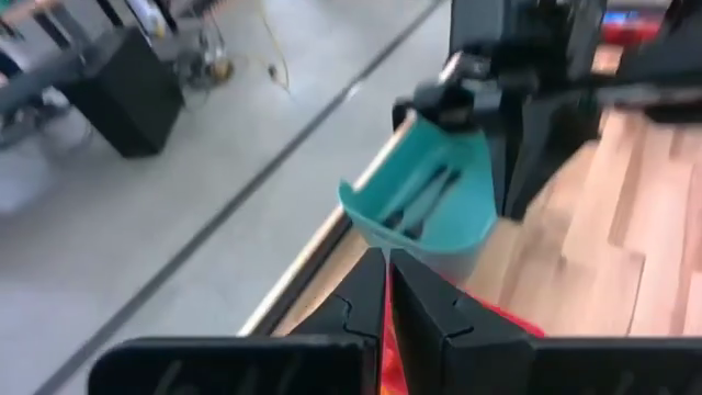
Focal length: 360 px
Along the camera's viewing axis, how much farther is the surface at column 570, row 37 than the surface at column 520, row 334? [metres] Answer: 0.15 m
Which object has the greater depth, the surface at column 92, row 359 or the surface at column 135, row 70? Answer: the surface at column 135, row 70
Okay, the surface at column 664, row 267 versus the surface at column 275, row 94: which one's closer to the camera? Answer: the surface at column 664, row 267
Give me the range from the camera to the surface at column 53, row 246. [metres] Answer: 1.91 m
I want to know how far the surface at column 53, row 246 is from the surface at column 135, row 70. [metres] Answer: 1.09 m
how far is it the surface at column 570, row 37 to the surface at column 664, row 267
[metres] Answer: 0.37 m
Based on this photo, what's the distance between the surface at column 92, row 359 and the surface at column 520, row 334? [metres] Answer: 1.87 m
